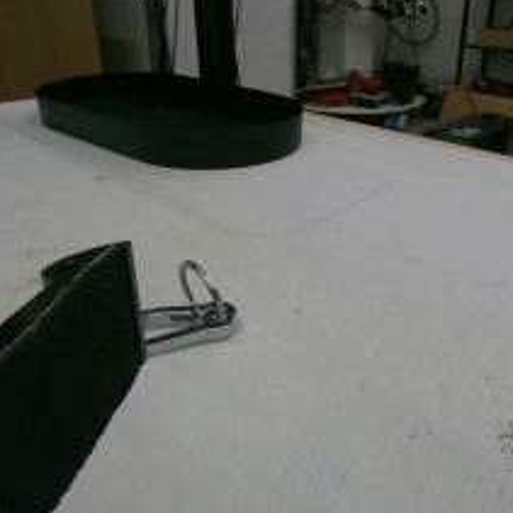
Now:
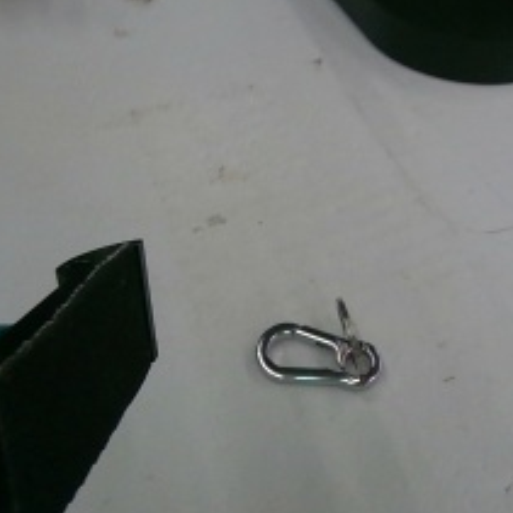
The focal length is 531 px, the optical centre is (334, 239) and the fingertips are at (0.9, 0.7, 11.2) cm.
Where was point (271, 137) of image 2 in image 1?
[71, 224]
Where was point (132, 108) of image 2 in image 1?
out of view
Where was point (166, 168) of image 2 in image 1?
out of view
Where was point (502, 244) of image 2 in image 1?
[302, 236]
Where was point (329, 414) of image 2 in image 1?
[204, 361]
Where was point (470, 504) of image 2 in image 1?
[352, 370]
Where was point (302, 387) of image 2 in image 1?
[171, 352]
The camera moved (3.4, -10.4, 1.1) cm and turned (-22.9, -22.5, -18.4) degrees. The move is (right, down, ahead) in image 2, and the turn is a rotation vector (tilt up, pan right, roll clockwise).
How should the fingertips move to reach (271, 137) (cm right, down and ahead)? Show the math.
Same point in image 1: (71, 224)
Lens distortion: small
Without the rotation = (71, 224) rotated by (22.9, 22.5, 18.4) degrees = (334, -42)
Parallax in y = -42 - 137 = -179 px
Pixels from centre = -42 - 239 = -281 px
Depth = (focal length × move down - pixels from centre × move ahead) / parallax = (531 × (-10.4) - (-281) × 1.1) / (-179) = (-5522.4 - (-309.1)) / (-179) = -5213.3 / (-179) = 29.1 cm
Right of the camera = (x - centre x) × depth / focal length = (271 - 334) × 29.1 / 531 = -3.5 cm
Down from the camera = (y - centre y) × depth / focal length = (137 - 239) × 29.1 / 531 = -5.6 cm
Offset = (right, down, depth) - fingertips = (-3.5, -5.6, 29.1) - (0.9, 0.7, 11.2) = (-4.4, -6.3, 17.9) cm
If I closed now, would that point be between the fingertips? no
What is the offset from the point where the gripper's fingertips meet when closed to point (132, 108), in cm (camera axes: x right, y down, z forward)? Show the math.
Same point in image 1: out of view, so can't triangulate
Estimated depth ≈ 30.4 cm
Right of the camera ≈ -11.7 cm
Down from the camera ≈ -7.6 cm
Offset = (right, down, depth) - fingertips = (-11.7, -7.6, 30.4) - (0.9, 0.7, 11.2) = (-12.6, -8.3, 19.2) cm
If I closed now, would that point be between the fingertips? no
